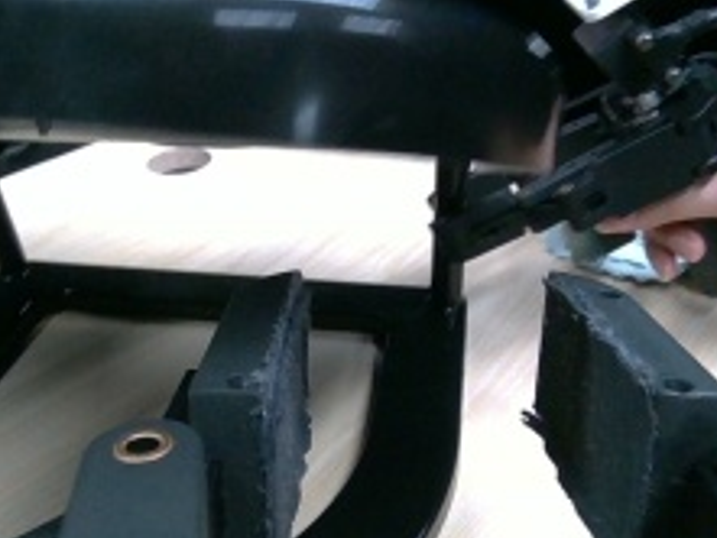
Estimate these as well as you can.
### How far does the camera sit from the surface at (85, 260)? Use meters. Digits only.
0.439

### Let me know whether the surface at (566, 513) is farther from the camera than 0.1 meters.
yes

### How far off is the surface at (540, 303) from whoever took this picture? Use meters. Digits only.
0.389

### Given the surface at (627, 507) and the surface at (345, 299), return the one closer to the camera.
surface at (627, 507)

